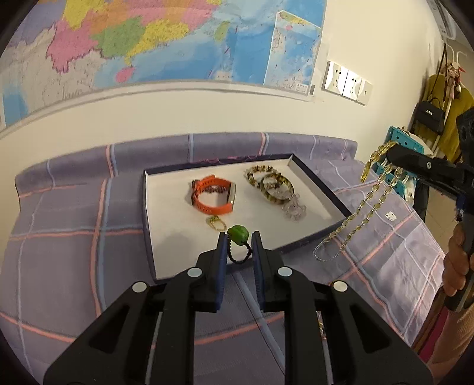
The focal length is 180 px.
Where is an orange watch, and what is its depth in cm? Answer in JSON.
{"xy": [209, 181], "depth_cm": 28.4}
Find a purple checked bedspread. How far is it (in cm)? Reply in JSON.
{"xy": [89, 190], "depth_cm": 23.8}
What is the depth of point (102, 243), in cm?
18.0
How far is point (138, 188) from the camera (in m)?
0.268
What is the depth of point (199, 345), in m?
0.125
